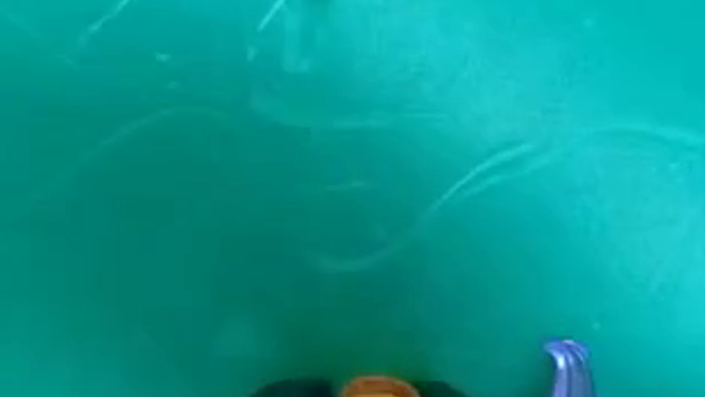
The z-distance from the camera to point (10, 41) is 7.8 cm.
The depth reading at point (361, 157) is 8.9 cm.
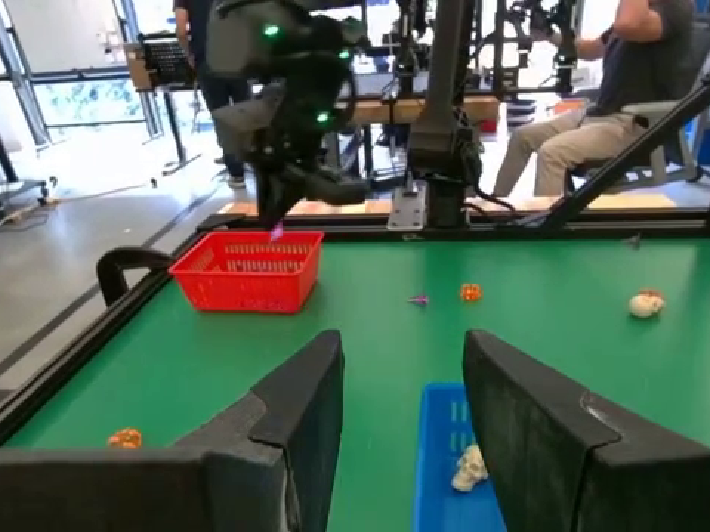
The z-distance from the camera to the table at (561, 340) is 45.7 cm.
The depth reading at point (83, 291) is 222.5 cm.
